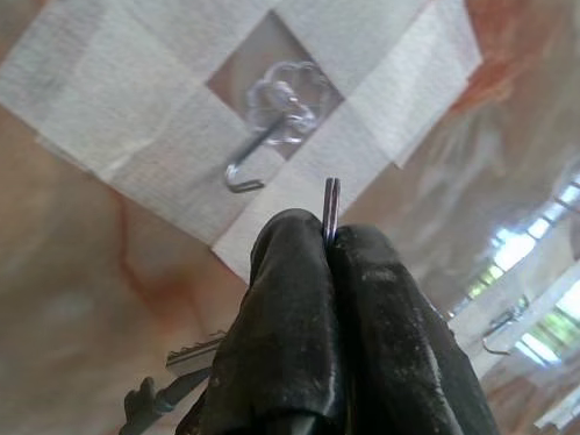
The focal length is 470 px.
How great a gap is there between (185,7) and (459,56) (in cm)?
8.4

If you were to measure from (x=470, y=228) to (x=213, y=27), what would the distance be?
137 mm

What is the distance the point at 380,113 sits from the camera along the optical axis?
5.53 inches

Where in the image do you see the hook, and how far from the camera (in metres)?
(249, 149), 0.126 metres

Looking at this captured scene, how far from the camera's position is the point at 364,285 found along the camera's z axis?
0.07 meters

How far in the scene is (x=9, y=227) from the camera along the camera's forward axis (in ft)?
0.35

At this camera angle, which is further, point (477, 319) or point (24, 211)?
point (477, 319)

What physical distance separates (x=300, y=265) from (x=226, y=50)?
61mm

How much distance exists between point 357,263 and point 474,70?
0.10 metres

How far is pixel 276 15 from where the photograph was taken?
0.11m

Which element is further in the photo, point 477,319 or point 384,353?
point 477,319

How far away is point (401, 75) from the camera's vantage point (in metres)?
0.14

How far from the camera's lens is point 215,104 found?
0.375 feet

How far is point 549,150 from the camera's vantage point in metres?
0.19

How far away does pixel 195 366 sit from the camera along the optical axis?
13.4cm

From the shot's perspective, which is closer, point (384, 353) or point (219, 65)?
point (384, 353)

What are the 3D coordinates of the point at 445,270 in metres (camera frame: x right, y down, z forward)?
(0.067, 0.023, 0.205)

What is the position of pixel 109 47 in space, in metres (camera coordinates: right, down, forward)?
(-0.038, -0.035, 0.097)

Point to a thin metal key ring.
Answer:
[331,200]
